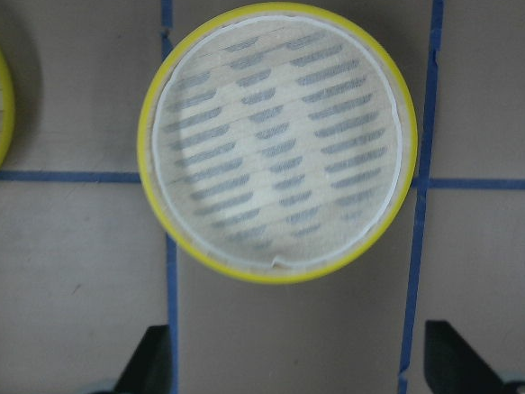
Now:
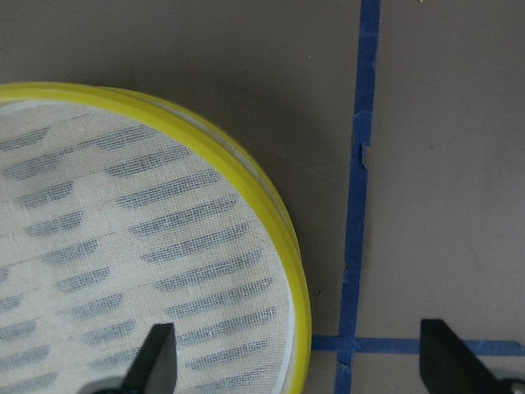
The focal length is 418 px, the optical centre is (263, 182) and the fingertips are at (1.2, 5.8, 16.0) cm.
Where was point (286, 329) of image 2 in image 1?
[395, 160]
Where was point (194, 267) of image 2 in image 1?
[340, 121]
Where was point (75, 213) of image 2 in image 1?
[272, 88]
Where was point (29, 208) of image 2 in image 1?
[245, 86]
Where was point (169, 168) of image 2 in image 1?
[328, 59]
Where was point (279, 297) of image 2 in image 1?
[390, 139]
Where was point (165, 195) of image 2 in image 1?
[324, 76]
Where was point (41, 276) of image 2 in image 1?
[249, 129]
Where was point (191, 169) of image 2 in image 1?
[341, 60]
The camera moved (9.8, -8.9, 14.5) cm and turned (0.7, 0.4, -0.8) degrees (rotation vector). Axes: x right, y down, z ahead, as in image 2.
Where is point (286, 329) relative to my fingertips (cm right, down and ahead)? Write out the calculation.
In image 1: (395, 160)
Lens distortion: small
Without the rotation = (395, 160) rotated by (-0.7, -0.4, 0.8) degrees = (392, 167)
Disparity in y = 167 - 329 = -162 px
Pixels from centre = 167 - 182 = -15 px
Depth = (focal length * move down - pixels from centre * move ahead) / disparity = (418 * (-8.9) - (-15) * 14.5) / (-162) = (-3720.2 - (-217.5)) / (-162) = -3502.7 / (-162) = 21.6 cm
Right of the camera = (x - centre x) * depth / focal length = (286 - 263) * 21.6 / 418 = 1.2 cm
Down from the camera = (y - centre y) * depth / focal length = (329 - 182) * 21.6 / 418 = 7.6 cm
From the fingertips = (right, down, depth) - fingertips = (1.2, 7.6, 21.6) - (1.2, 5.8, 16.0) = (0.0, 1.8, 5.6) cm
Between the fingers? no
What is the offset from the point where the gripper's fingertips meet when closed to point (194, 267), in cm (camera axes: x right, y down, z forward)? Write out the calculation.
In image 1: (340, 121)
Lens distortion: small
Without the rotation = (340, 121) rotated by (-0.7, -0.4, 0.8) degrees = (338, 127)
Disparity in x = 338 - 194 = 144 px
Pixels from centre = 338 - 263 = 75 px
Depth = (focal length * move right - pixels from centre * move ahead) / disparity = (418 * 9.8 - 75 * 14.5) / 144 = (4096.4 - 1087.5) / 144 = 3008.9 / 144 = 20.9 cm
Right of the camera = (x - centre x) * depth / focal length = (194 - 263) * 20.9 / 418 = -3.4 cm
Down from the camera = (y - centre y) * depth / focal length = (267 - 182) * 20.9 / 418 = 4.2 cm
From the fingertips = (right, down, depth) - fingertips = (-3.4, 4.2, 20.9) - (1.2, 5.8, 16.0) = (-4.6, -1.6, 4.9) cm
Between the fingers? no
